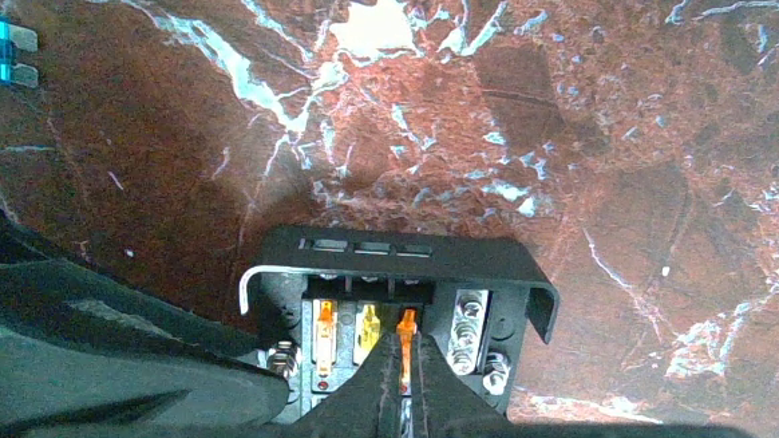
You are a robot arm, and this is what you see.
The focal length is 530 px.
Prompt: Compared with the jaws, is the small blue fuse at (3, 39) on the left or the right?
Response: Left

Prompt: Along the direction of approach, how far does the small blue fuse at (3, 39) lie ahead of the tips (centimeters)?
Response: About 5.2 centimeters

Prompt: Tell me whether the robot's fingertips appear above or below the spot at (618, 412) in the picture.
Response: Above

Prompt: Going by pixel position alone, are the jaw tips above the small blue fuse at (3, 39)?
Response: No

